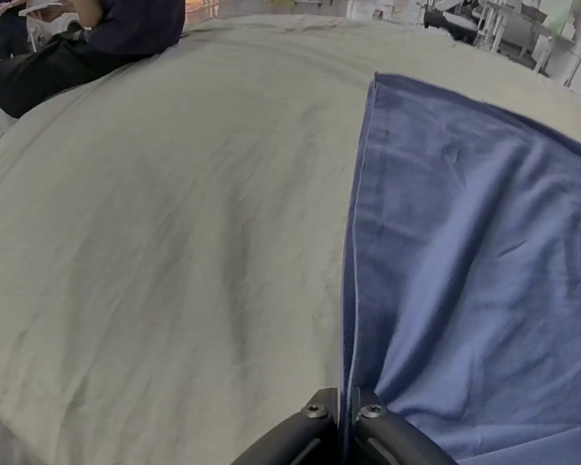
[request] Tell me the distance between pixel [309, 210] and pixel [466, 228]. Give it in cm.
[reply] roughly 12.2 cm
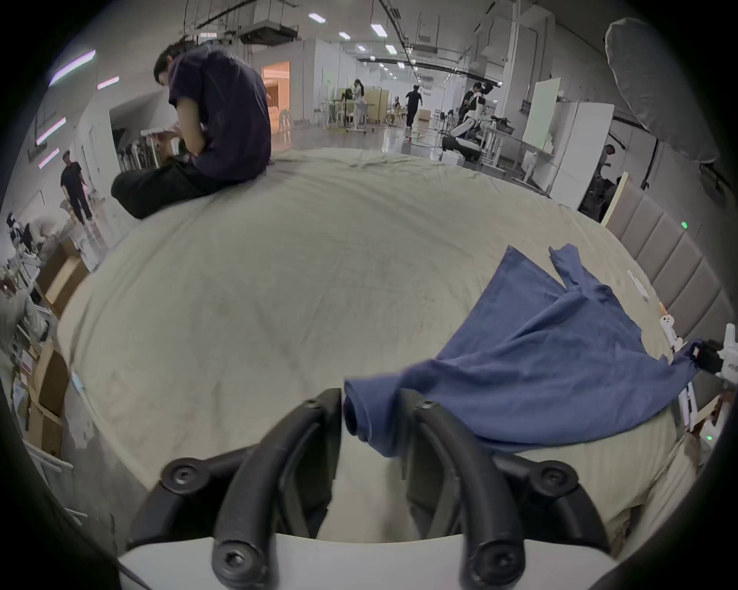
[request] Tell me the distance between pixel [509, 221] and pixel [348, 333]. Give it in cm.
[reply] roughly 49.7 cm
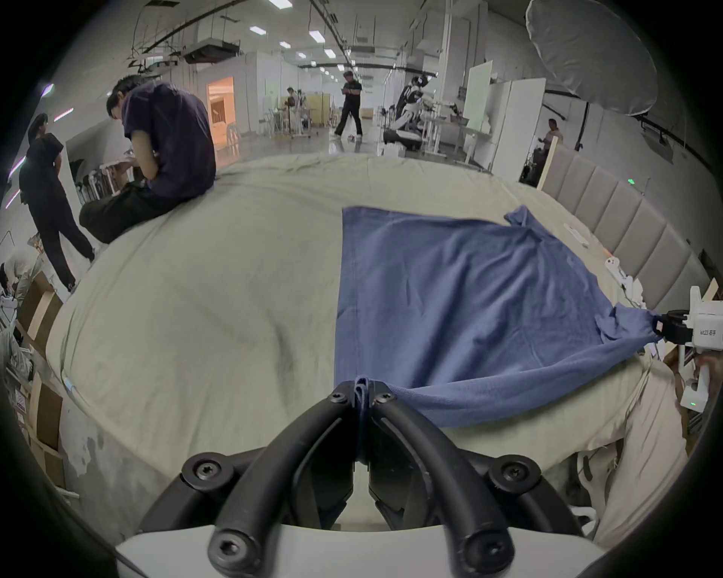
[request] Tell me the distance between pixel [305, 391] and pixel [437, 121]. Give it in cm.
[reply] roughly 453.2 cm
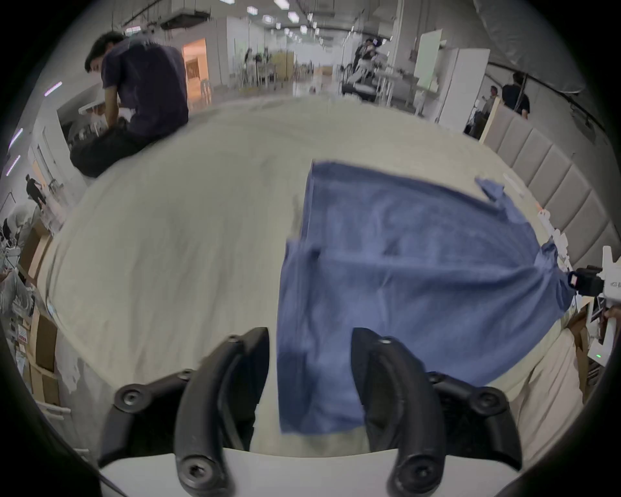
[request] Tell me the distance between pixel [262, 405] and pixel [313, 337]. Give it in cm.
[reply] roughly 7.4 cm
